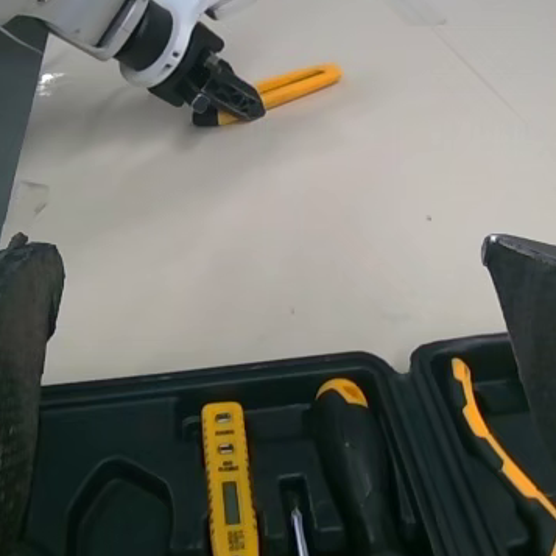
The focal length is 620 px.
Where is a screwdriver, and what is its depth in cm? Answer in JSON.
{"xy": [348, 433], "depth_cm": 25.0}
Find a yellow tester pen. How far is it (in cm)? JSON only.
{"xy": [223, 421], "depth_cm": 26.2}
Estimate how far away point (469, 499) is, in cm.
22.7
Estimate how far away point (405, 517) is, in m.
0.227
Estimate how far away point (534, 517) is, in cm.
21.9
